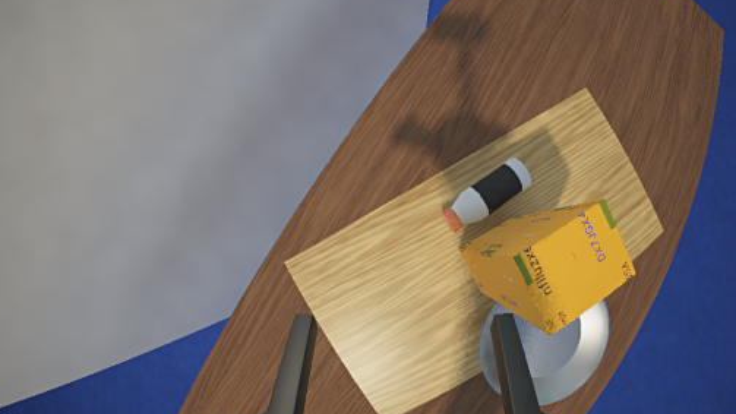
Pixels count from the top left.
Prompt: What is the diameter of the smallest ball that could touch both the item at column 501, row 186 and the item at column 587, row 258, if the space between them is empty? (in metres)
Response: Approx. 0.02 meters.

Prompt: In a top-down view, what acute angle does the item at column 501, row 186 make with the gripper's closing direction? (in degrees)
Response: Approx. 33°.

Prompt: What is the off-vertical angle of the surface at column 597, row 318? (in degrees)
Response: Approx. 57°.

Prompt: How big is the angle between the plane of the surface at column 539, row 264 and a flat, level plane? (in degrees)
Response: Approx. 0°.

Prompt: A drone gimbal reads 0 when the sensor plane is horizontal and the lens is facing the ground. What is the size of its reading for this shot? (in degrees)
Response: Approx. 7°.

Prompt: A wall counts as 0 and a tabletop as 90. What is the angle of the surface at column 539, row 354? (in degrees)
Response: Approx. 90°.

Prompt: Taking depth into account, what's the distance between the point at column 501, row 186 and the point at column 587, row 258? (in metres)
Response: Approx. 0.20 meters.

